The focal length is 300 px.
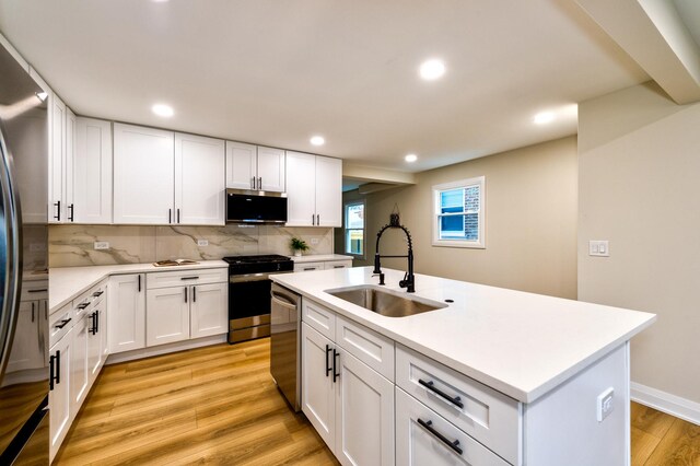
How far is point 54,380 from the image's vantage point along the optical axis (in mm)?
1477

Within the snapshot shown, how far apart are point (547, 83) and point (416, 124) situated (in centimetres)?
114

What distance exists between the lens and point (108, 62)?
1923 millimetres

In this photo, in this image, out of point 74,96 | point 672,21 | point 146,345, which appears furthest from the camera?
point 146,345

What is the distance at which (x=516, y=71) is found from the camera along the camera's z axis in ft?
6.59

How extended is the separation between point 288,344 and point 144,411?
1.13m

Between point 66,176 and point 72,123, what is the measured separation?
56 centimetres

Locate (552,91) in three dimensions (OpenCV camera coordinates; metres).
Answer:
(1.56, -1.09, 2.28)

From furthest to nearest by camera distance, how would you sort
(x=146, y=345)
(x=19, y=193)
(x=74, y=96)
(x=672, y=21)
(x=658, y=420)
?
(x=146, y=345) > (x=74, y=96) > (x=658, y=420) > (x=672, y=21) > (x=19, y=193)

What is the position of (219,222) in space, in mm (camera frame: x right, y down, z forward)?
(-1547, -123, 3521)

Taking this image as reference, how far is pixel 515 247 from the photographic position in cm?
388

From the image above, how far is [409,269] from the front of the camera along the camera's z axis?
6.11 ft

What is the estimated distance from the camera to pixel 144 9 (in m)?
1.46

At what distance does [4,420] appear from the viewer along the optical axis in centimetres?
70

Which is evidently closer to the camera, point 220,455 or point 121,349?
point 220,455

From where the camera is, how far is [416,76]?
209 centimetres

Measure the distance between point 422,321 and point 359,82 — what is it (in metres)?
1.76

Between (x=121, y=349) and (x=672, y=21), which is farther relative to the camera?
(x=121, y=349)

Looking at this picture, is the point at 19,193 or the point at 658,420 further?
the point at 658,420

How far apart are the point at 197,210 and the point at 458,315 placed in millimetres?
3111

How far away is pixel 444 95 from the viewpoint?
238cm

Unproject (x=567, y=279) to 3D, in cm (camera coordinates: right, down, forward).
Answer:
(247, 53, 338)

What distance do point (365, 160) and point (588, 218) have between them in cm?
292
